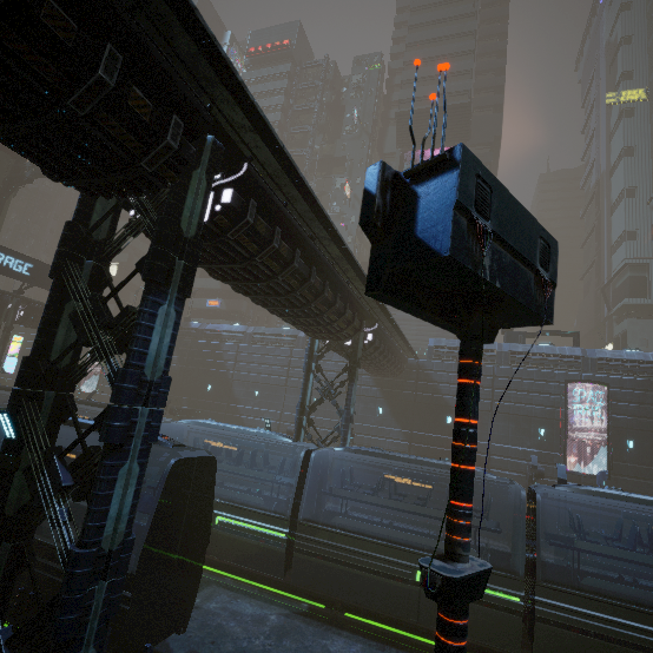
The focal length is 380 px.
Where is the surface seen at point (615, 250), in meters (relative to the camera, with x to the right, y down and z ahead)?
(39.02, -10.20, 49.89)

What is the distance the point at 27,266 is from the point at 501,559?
3655 cm

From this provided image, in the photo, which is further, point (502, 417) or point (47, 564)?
point (502, 417)

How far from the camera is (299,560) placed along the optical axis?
46.6 ft

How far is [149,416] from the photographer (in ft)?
23.8

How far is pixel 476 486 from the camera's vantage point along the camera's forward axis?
27.9m

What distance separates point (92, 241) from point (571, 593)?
1647 centimetres

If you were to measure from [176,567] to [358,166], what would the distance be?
5388 centimetres

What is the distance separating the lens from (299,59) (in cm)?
6087

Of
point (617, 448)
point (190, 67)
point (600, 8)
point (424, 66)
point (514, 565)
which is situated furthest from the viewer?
point (600, 8)

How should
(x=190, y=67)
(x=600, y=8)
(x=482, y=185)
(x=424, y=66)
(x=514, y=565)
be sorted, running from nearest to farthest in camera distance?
(x=482, y=185), (x=190, y=67), (x=514, y=565), (x=424, y=66), (x=600, y=8)

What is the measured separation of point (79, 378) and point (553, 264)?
9507 mm

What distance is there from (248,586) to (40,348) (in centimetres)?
1291

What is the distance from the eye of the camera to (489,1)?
183 feet

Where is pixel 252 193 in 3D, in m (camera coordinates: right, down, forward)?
(-1.79, -3.24, 9.37)

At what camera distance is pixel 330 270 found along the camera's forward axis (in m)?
14.0

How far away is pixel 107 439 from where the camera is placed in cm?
654

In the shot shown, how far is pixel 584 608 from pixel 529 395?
19.2 meters

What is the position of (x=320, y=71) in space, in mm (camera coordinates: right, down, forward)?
(-939, -41123, 61880)

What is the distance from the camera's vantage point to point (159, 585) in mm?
9639

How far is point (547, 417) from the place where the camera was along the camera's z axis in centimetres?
2745

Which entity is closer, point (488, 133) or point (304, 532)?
point (304, 532)

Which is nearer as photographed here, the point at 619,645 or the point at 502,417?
the point at 619,645
